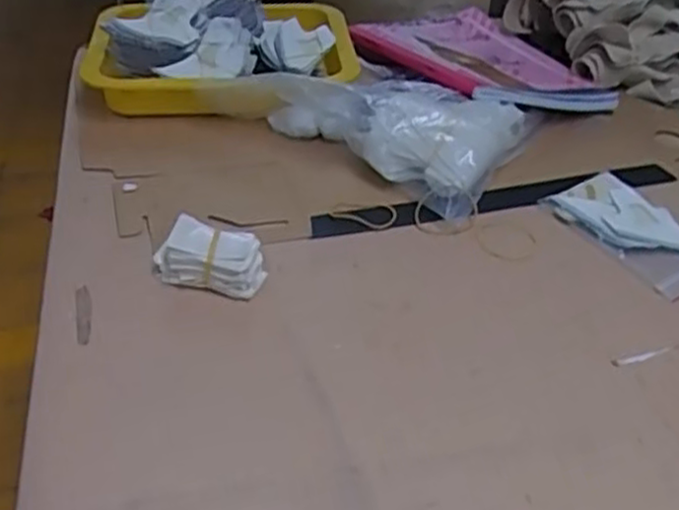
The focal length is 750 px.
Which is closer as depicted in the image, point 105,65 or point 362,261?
point 362,261

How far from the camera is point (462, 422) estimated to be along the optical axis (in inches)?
17.24

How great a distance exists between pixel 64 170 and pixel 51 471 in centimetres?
28.2

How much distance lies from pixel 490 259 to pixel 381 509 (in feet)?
0.729

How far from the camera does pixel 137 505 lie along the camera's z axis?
0.390 metres

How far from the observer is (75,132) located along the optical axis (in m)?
0.637

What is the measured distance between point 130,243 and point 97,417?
160mm

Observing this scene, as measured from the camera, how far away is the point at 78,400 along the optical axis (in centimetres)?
43.7

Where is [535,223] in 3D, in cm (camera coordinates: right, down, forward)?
(14.9, -2.4, 57.8)

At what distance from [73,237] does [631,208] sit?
420mm

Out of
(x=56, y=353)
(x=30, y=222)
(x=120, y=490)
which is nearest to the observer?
(x=120, y=490)

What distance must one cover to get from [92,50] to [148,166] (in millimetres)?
125

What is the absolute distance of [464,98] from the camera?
2.047 ft

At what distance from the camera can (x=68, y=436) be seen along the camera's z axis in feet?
1.370

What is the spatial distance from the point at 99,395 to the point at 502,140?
14.37 inches

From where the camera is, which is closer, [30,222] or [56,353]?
[56,353]

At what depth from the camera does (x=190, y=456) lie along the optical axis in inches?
16.32

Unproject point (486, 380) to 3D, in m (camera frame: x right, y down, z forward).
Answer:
(0.090, 0.077, 0.465)

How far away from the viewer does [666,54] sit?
28.44 inches

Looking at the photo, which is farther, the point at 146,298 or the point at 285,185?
the point at 285,185

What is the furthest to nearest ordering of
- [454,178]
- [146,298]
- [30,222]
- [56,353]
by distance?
1. [30,222]
2. [454,178]
3. [146,298]
4. [56,353]

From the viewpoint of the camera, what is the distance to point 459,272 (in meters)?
0.538

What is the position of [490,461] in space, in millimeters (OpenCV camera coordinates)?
(84, 114, 419)
